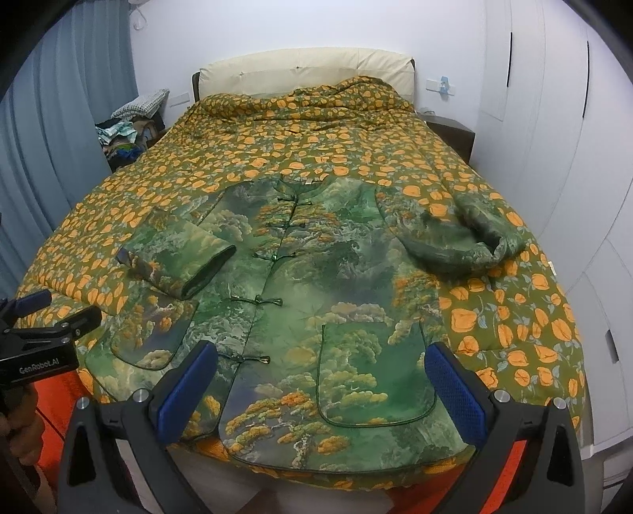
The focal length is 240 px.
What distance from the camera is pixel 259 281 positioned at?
1.249ft

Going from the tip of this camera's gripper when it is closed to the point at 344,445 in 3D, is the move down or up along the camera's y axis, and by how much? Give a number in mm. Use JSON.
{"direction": "down", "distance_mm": 152}

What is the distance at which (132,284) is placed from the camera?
38.7 cm

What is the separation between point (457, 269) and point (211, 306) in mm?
408

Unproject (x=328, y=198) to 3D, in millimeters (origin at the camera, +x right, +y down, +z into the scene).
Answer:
(22, -166, 534)

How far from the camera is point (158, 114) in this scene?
1.492 metres

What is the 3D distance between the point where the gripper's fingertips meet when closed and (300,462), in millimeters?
182

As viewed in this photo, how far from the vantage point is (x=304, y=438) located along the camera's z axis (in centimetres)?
22.0

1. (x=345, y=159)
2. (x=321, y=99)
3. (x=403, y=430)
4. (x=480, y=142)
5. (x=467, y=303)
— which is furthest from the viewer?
(x=480, y=142)

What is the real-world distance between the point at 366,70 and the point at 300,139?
0.922m

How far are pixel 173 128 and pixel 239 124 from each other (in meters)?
0.666

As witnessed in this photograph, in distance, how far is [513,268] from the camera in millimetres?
366

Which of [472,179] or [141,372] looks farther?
[472,179]

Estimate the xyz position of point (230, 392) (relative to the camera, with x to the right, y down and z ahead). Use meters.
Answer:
(-0.109, 0.149, 0.257)

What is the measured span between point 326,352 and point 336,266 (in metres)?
0.145

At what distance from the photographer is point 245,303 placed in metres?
0.353

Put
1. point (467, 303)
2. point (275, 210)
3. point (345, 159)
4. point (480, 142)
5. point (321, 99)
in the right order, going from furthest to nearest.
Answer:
point (480, 142), point (321, 99), point (345, 159), point (275, 210), point (467, 303)

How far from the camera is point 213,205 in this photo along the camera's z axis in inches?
21.37

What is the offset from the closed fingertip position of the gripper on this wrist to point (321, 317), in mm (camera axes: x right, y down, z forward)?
(3, 27, 205)

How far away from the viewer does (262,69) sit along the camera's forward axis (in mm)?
1226

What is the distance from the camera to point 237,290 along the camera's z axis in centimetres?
36.8

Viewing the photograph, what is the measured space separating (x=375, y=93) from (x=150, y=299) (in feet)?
4.973

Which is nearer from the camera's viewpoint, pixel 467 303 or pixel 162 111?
pixel 467 303

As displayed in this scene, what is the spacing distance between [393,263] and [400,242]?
2.10 inches

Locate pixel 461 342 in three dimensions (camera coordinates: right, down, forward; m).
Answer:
(0.209, 0.104, 0.301)

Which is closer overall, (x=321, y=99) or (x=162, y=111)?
(x=321, y=99)

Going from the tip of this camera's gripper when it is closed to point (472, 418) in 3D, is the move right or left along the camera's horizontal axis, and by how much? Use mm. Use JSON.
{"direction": "right", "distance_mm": 55}
